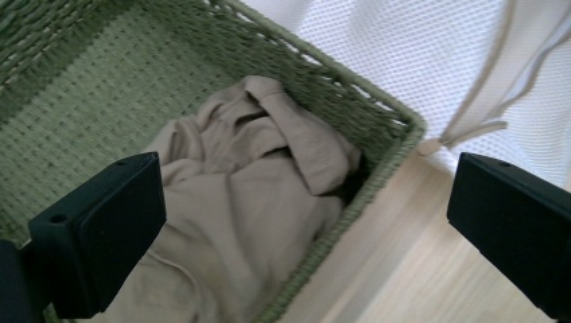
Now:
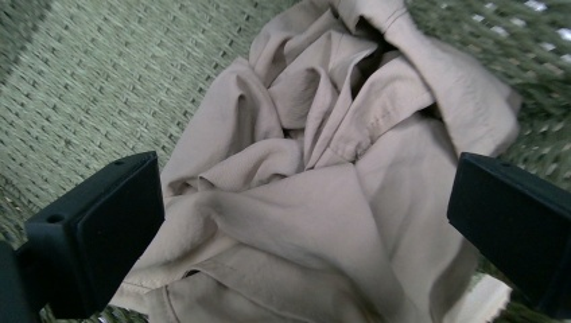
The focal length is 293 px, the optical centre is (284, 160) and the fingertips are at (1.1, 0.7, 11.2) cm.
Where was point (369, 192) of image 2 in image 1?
[236, 193]
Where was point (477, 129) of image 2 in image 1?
[319, 165]
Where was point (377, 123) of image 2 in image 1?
[252, 154]
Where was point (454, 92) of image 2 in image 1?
[301, 139]
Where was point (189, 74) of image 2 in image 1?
[155, 123]
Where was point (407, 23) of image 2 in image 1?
[277, 98]
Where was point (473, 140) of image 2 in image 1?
[316, 172]
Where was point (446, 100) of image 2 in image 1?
[294, 143]
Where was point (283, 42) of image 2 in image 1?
[217, 106]
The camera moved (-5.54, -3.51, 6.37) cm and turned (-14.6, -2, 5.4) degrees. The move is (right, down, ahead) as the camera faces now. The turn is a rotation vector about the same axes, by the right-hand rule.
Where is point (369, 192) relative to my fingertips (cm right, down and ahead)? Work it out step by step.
Match in image 1: (236, 193)
Lens distortion: small
With the camera's turn undone = (236, 193) rotated by (14.6, 2, -5.4) degrees = (246, 122)
Parallax in x = 246 - 369 = -123 px
Pixels from centre = 246 - 284 = -38 px
Depth = (focal length × move right - pixels from centre × move ahead) / parallax = (293 × (-5.54) - (-38) × 6.37) / (-123) = (-1623.22 - (-242.06)) / (-123) = -1381.16 / (-123) = 11.2 cm
Right of the camera = (x - centre x) × depth / focal length = (369 - 284) × 11.2 / 293 = 3.2 cm
Down from the camera = (y - centre y) × depth / focal length = (192 - 160) × 11.2 / 293 = 1.2 cm
Offset = (right, down, depth) - fingertips = (3.2, 1.2, 11.2) - (1.1, 0.7, 11.2) = (2.1, 0.5, 0.0) cm
Would closing now pinch that exact spot? maybe
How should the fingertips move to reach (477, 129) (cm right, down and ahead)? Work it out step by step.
Match in image 1: (319, 165)
Lens distortion: small
With the camera's turn undone = (319, 165) rotated by (14.6, 2, -5.4) degrees = (327, 85)
Parallax in x = 327 - 477 = -150 px
Pixels from centre = 327 - 284 = 43 px
Depth = (focal length × move right - pixels from centre × move ahead) / parallax = (293 × (-5.54) - 43 × 6.37) / (-150) = (-1623.22 - 273.91) / (-150) = -1897.13 / (-150) = 12.6 cm
Right of the camera = (x - centre x) × depth / focal length = (477 - 284) × 12.6 / 293 = 8.3 cm
Down from the camera = (y - centre y) × depth / focal length = (129 - 160) × 12.6 / 293 = -1.3 cm
Offset = (right, down, depth) - fingertips = (8.3, -1.3, 12.6) - (1.1, 0.7, 11.2) = (7.2, -2.0, 1.4) cm
Would closing now pinch that exact spot? no
